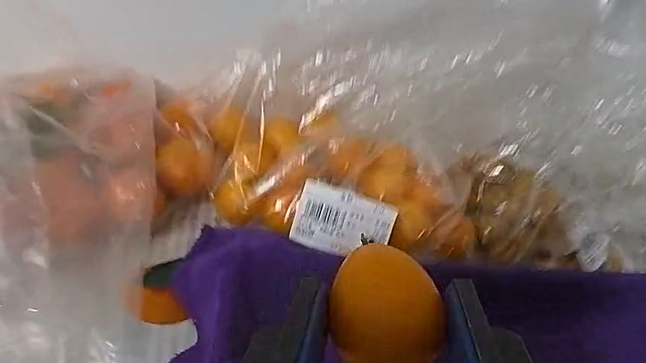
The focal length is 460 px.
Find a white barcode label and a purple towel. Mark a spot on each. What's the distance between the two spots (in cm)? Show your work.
White barcode label: at (345, 222), depth ≈ 26.2 cm
Purple towel: at (579, 330), depth ≈ 27.1 cm
Gap in the image plane ≈ 16.8 cm
Depth gap = 27.1 − 26.2 = 0.9 cm
Distance = √(gap in the image plane² + depth gap²) = √(16.8² + 0.9²) = 16.8 cm
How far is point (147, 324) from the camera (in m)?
0.211
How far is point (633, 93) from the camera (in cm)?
30.8
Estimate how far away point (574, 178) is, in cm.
31.0
